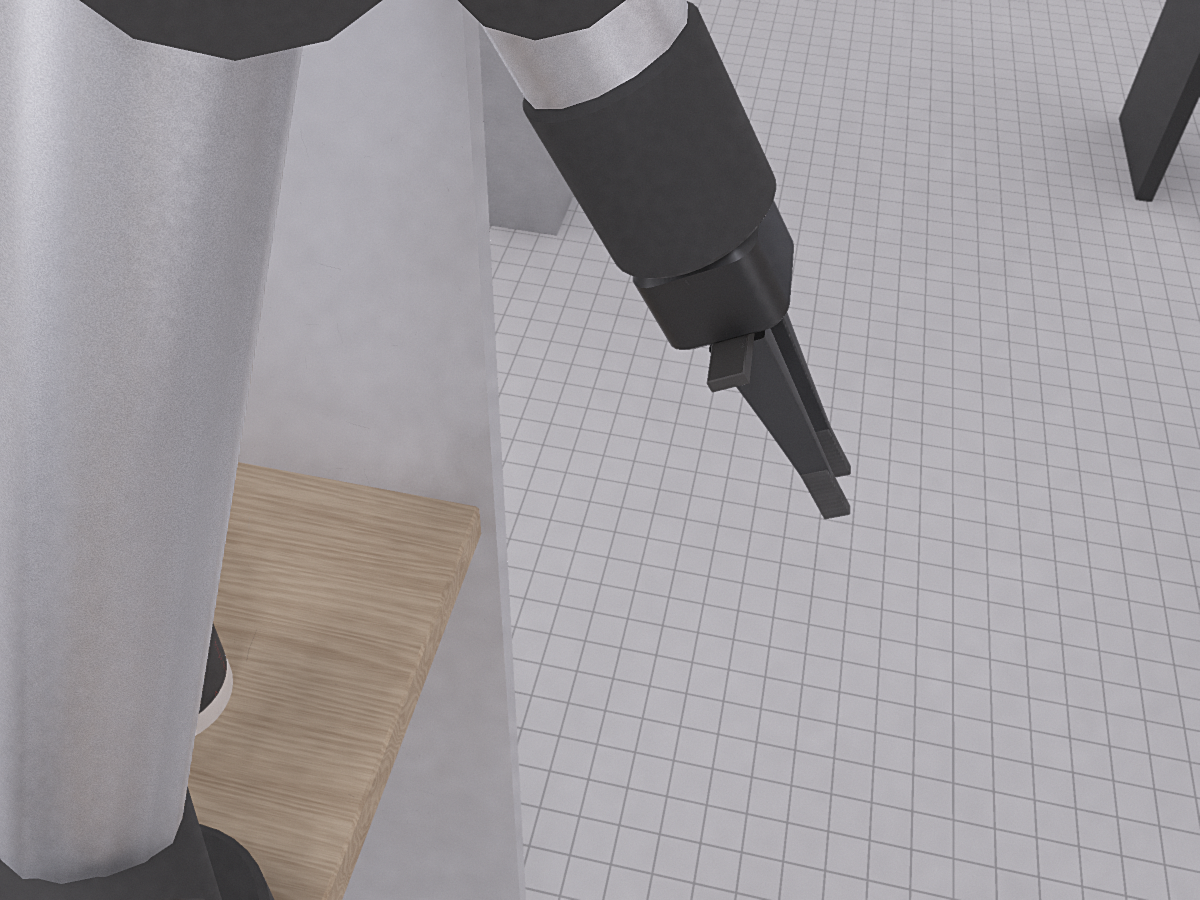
- does the camera sit more than 20 cm from the spot at <18, 495>
= yes
- does the camera sit more than 100 cm from the spot at <923, 705>
= yes
- does the camera sit more than 9 cm from the spot at <63, 107>
= yes
- does the camera sit more than 80 cm from the spot at <1052, 710>
= yes
- does the camera sit more than 300 cm from the spot at <905, 378>
= no
- does the camera sit more than 70 cm from the spot at <155, 496>
= no
- If I'm looking through this camera, how far away is the spot at <181, 360>? Use centimetres. Just the number.
= 25.5
